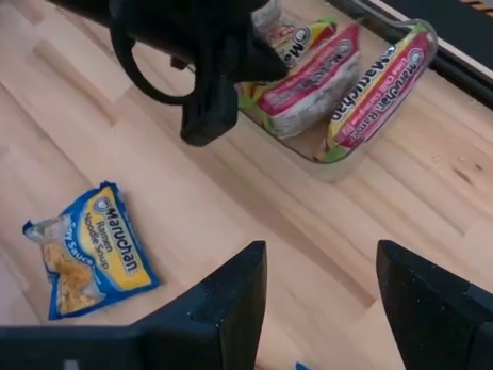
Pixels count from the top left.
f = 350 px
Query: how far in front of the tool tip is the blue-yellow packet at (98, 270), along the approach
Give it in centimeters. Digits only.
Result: 22
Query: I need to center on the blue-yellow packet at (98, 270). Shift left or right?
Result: left
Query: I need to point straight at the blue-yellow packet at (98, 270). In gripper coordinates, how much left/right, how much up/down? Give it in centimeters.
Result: 22 left, 15 down
